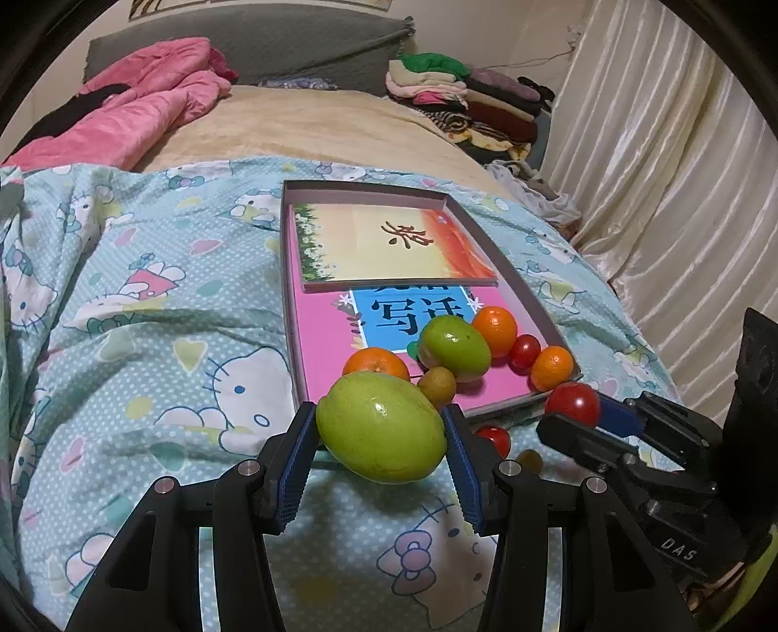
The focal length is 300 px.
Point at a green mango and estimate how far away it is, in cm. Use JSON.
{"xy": [382, 427], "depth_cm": 9.5}
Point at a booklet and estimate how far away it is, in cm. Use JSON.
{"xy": [389, 251], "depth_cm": 28.8}
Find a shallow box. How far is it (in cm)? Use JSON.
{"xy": [525, 287], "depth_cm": 27.8}
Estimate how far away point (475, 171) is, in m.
0.65
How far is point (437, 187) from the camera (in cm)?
45.3
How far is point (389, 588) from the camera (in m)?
0.12
